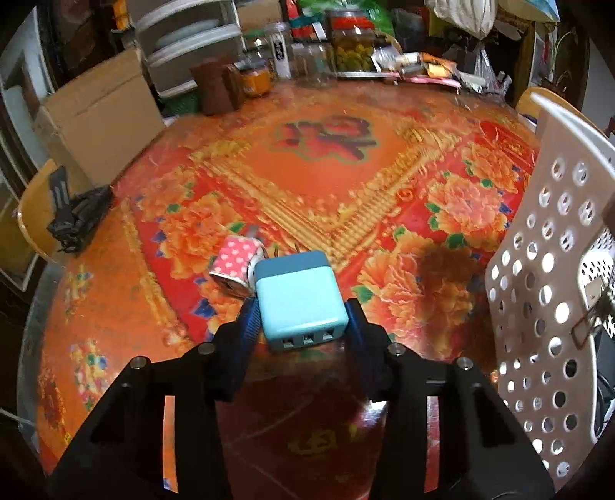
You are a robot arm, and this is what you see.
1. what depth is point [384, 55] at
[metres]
Depth: 0.402 metres.
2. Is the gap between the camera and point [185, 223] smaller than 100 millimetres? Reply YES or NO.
NO
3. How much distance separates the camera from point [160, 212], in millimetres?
Approximately 232 millimetres.
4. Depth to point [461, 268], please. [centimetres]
14.5 centimetres, roughly.
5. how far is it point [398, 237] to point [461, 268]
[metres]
Best guess: 0.056 metres.
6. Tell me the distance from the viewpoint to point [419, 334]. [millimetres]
Looks like 125 millimetres.
